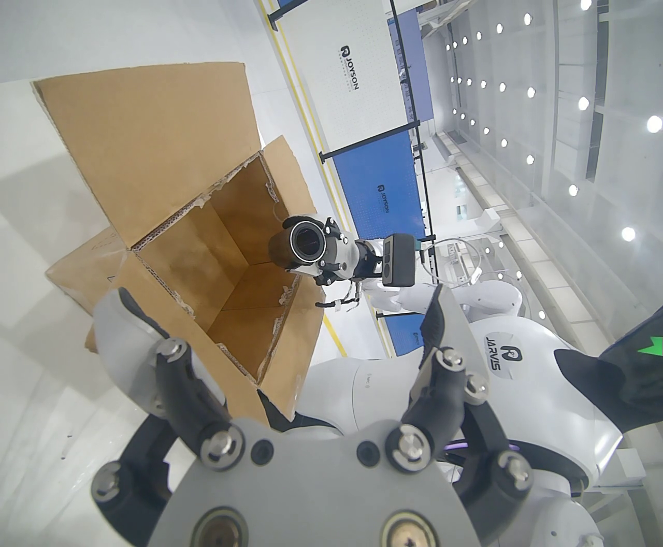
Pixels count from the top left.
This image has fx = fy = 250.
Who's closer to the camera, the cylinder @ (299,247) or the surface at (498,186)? cylinder @ (299,247)
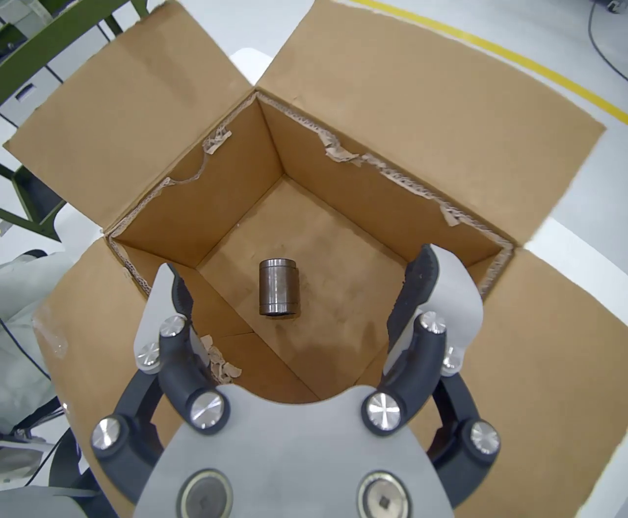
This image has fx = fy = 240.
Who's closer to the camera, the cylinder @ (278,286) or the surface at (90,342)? surface at (90,342)
